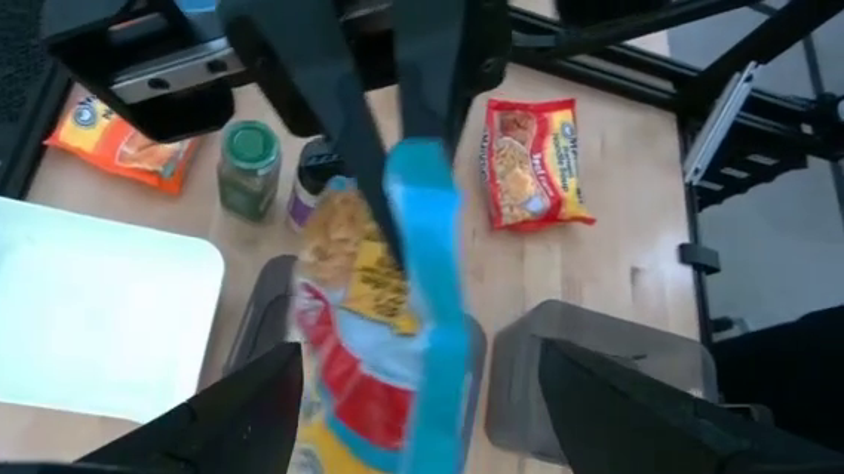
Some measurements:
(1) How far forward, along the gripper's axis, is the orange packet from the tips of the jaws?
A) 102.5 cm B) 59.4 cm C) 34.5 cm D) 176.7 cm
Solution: C)
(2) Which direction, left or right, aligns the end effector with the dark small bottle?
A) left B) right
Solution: A)
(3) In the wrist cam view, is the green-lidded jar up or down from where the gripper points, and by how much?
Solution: 0.5 cm up.
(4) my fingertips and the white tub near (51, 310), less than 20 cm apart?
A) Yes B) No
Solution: B)
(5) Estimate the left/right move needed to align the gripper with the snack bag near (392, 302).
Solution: 0.5 cm left.
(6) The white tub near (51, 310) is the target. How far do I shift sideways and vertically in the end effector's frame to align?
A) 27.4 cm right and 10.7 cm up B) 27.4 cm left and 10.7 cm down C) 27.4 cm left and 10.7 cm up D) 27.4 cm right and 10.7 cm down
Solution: B)
